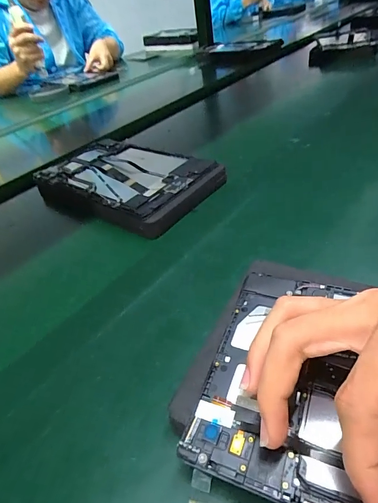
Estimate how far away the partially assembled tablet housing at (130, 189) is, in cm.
48.8
